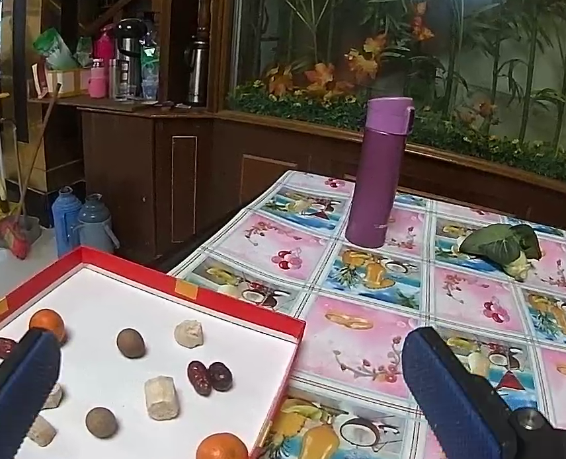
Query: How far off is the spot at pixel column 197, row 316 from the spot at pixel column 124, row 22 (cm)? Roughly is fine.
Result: roughly 177cm
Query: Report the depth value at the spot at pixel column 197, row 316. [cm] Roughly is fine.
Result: I'd say 39cm.
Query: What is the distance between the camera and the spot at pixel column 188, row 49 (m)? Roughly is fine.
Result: About 1.57m.
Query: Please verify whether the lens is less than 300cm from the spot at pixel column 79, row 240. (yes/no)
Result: Yes
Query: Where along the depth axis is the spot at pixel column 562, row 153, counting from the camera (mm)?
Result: Its depth is about 1255mm.
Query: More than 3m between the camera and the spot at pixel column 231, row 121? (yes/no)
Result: No
